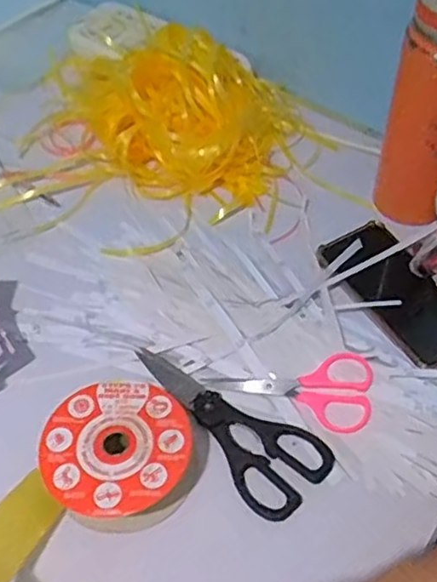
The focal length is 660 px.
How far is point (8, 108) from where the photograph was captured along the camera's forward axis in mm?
800

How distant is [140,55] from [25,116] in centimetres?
16.1

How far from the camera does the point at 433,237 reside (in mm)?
642

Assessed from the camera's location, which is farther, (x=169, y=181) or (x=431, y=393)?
(x=169, y=181)

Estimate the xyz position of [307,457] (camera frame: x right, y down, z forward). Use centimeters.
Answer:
(7.1, 13.3, 50.7)

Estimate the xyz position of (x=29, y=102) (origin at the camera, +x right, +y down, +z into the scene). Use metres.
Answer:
(-0.207, -0.204, 0.802)

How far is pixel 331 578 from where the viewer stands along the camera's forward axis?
17.69 inches

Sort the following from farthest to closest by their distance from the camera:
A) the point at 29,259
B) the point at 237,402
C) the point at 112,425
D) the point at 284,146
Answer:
the point at 284,146
the point at 29,259
the point at 237,402
the point at 112,425

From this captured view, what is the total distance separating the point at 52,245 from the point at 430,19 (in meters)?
0.388

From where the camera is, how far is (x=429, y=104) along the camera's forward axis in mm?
577

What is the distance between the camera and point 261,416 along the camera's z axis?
53.5 cm

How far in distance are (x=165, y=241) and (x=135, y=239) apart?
31 mm

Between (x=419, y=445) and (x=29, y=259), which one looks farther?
(x=29, y=259)

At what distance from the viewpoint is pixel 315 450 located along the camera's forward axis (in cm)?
51.0

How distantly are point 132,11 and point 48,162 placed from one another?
23.5 centimetres

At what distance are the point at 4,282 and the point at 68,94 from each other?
0.889ft

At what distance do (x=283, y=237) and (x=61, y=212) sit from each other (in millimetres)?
223

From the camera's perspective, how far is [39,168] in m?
0.733

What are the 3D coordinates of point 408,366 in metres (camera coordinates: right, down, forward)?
(0.165, 0.065, 0.552)

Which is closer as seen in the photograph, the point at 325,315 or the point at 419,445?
the point at 419,445

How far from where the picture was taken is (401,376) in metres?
0.543

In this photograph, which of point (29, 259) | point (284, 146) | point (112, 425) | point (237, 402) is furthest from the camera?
point (284, 146)

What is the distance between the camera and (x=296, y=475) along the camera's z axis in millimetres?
500
